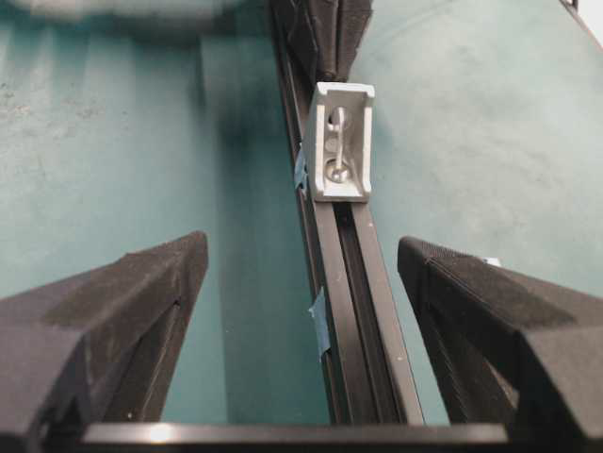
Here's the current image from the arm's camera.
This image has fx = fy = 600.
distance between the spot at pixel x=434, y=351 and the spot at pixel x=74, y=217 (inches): 5.6
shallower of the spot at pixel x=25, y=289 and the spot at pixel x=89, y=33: spot at pixel x=25, y=289
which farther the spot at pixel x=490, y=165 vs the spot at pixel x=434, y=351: spot at pixel x=490, y=165
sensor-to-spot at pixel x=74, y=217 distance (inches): 8.6
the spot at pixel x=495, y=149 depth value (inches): 11.3
